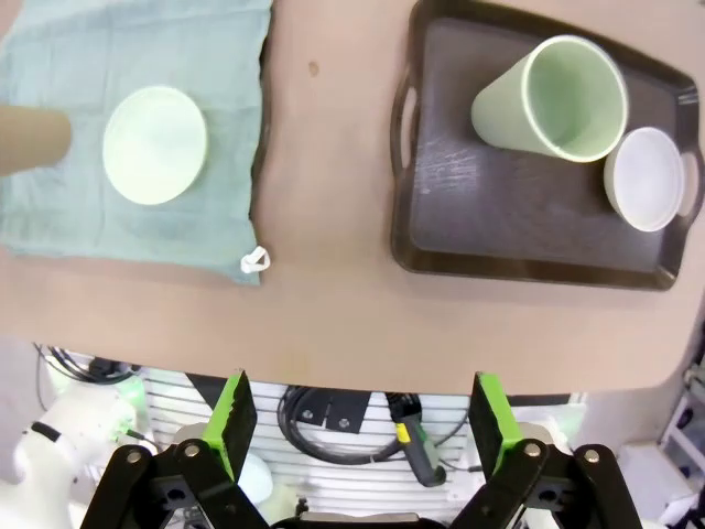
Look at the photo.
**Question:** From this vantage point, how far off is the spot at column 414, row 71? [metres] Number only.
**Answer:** 0.361

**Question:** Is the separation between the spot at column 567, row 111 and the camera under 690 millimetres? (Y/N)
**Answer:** Y

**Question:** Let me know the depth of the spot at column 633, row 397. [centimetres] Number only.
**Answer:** 155.5

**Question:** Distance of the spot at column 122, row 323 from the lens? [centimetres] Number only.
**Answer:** 45.0

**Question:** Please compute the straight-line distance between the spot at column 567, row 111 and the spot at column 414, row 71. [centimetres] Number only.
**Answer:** 15.4

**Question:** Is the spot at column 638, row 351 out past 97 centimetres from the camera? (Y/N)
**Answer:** N

